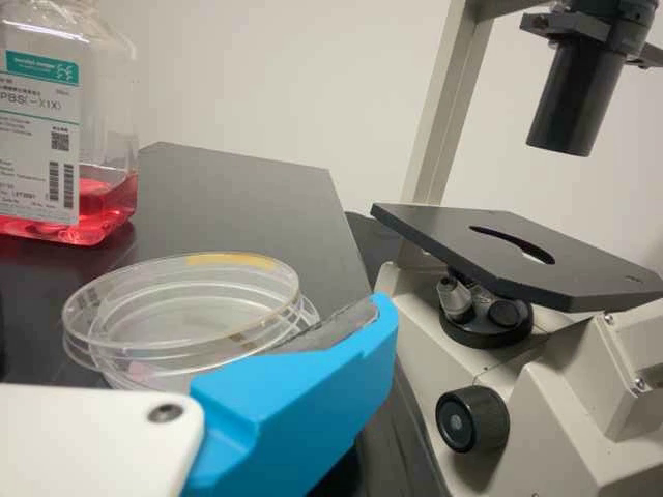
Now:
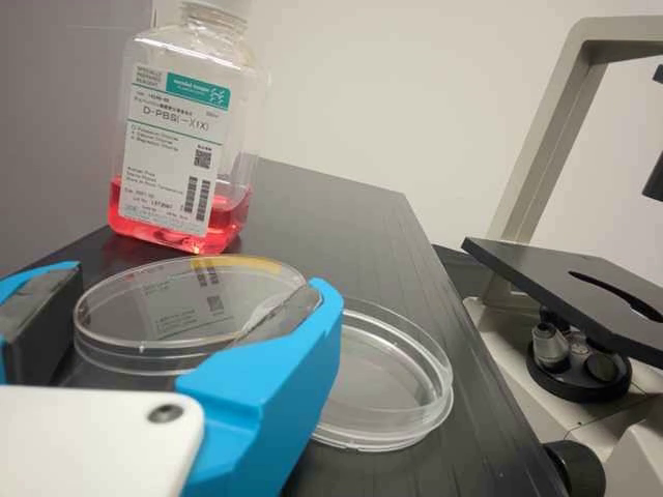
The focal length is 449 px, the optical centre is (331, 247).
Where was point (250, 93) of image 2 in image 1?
[105, 67]
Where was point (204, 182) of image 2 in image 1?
[66, 166]
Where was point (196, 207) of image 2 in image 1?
[62, 194]
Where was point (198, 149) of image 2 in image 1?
[53, 131]
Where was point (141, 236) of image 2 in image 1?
[12, 232]
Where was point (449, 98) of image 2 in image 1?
[371, 70]
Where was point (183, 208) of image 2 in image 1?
[49, 196]
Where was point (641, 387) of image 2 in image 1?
[543, 328]
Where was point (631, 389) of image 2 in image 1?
[533, 331]
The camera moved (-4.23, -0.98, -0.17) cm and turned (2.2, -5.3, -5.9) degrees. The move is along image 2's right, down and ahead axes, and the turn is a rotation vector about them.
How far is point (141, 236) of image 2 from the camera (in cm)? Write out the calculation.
Match in image 1: (12, 232)
Lens distortion: small
Without the rotation = (12, 232) rotated by (-2.2, 5.3, 5.9) degrees = (73, 221)
Parallax in x = 73 - 141 = -68 px
Pixels from centre = 73 - 331 = -258 px
Depth = (focal length · move right - pixels from centre · move ahead) / parallax = (449 · (-4.23) - (-258) · (-0.17)) / (-68) = (-1899.27 - 43.86) / (-68) = -1943.13 / (-68) = 28.6 cm
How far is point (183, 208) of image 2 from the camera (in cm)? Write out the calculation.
Match in image 1: (49, 196)
Lens distortion: small
Without the rotation = (49, 196) rotated by (-2.2, 5.3, 5.9) degrees = (110, 190)
Parallax in x = 110 - 183 = -73 px
Pixels from centre = 110 - 331 = -221 px
Depth = (focal length · move right - pixels from centre · move ahead) / parallax = (449 · (-4.23) - (-221) · (-0.17)) / (-73) = (-1899.27 - 37.57) / (-73) = -1936.84 / (-73) = 26.5 cm
